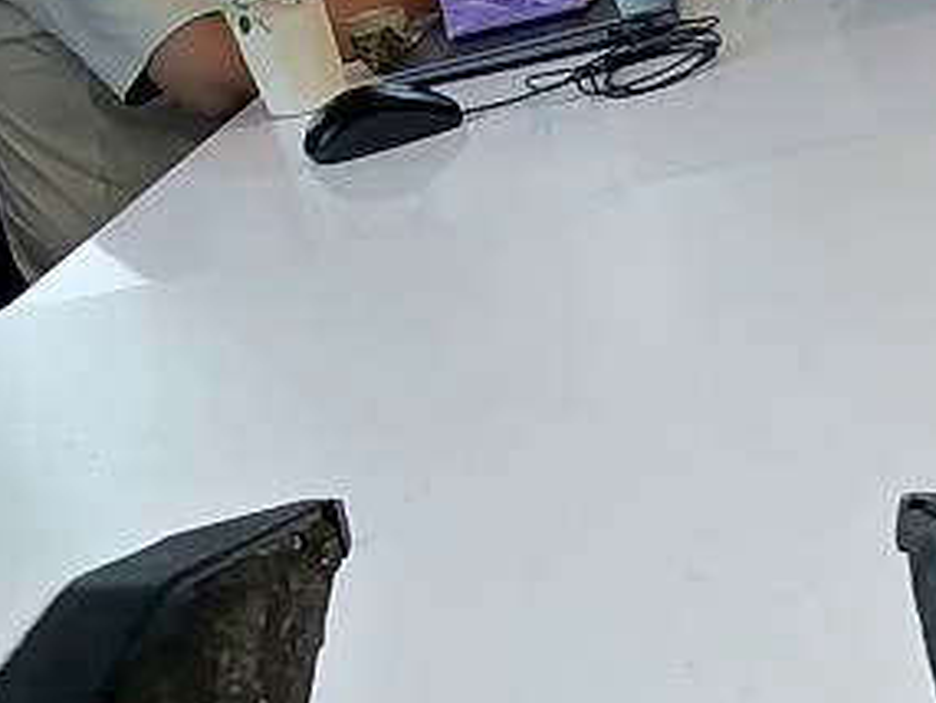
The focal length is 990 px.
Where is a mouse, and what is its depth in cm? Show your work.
Location: (382, 123)
Edge pixels: (307, 137), (449, 98)
Apparent size = √((449 − 307)² + (137 − 98)²) = 147 px
Real size ≈ 9.9 cm
Distance from the camera = focal length × real size / apparent size = 990 × 9.9 / 147 = 66.7 cm
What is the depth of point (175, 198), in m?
0.686
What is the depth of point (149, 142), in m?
0.938
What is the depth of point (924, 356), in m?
0.309
